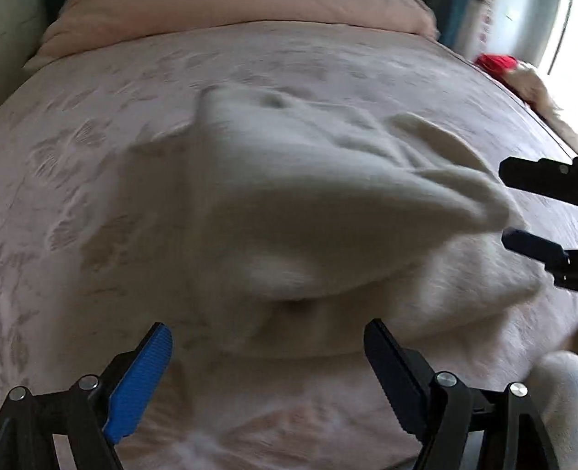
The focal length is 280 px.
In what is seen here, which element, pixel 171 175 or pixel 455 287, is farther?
pixel 171 175

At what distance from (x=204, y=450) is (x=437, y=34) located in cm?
186.4

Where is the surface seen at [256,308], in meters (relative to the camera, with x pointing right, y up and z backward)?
(-0.018, -0.040, -0.150)

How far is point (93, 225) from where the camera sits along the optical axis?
0.213m

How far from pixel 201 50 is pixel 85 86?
0.276 m

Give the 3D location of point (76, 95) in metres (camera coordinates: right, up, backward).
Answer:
(-0.403, 0.279, -0.381)

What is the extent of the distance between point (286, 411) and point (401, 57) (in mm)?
903

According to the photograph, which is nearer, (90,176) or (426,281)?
(426,281)

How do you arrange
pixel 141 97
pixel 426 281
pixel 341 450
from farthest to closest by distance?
pixel 141 97 → pixel 426 281 → pixel 341 450

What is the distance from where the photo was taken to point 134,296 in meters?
0.178

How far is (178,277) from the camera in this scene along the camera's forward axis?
0.194m

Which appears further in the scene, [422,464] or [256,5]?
[256,5]

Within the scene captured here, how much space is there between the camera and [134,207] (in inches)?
9.10

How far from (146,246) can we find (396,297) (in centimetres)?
19.0

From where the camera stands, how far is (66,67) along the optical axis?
0.506 m

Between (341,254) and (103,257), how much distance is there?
184 millimetres

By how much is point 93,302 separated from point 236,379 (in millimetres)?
121

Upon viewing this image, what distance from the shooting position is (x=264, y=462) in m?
0.127

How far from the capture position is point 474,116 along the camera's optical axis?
0.481 metres

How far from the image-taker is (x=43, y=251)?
0.613ft

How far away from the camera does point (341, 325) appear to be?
0.164 metres

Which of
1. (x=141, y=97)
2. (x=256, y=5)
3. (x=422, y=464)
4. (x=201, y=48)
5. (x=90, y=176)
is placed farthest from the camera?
(x=256, y=5)

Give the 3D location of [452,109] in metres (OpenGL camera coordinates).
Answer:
(0.339, 0.257, -0.469)
